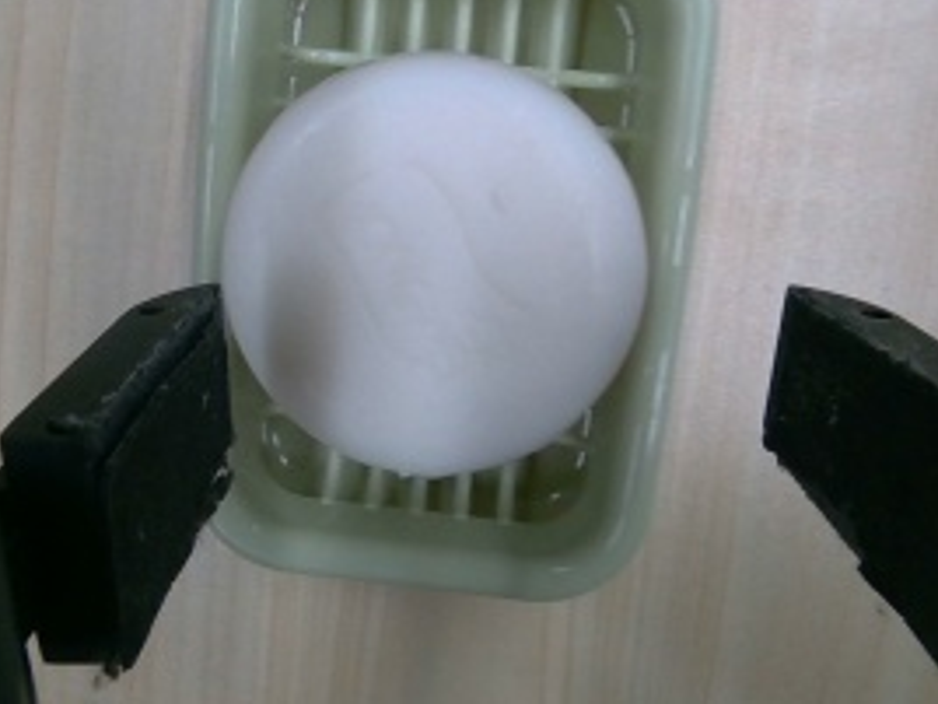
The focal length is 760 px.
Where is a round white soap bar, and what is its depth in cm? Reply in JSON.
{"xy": [435, 232], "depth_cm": 10.9}
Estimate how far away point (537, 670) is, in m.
0.17
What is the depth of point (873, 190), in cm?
15.5
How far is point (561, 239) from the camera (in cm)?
10.9
